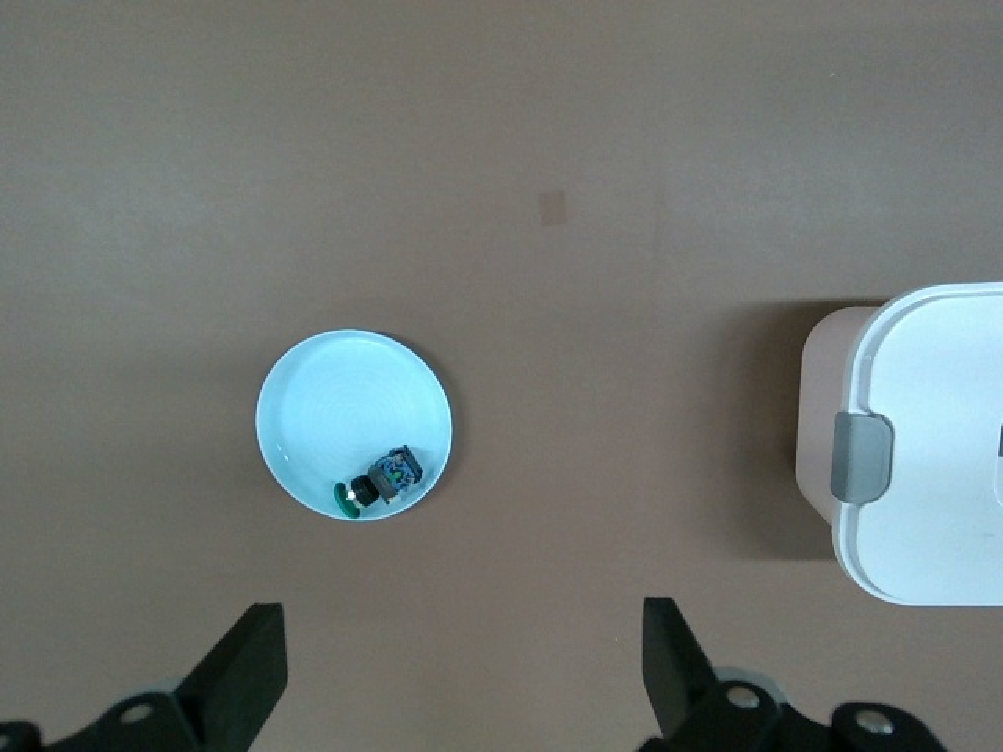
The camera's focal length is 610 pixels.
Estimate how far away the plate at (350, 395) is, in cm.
57.2
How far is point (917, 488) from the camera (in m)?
0.43
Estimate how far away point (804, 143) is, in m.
0.53
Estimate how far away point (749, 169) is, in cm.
53.2
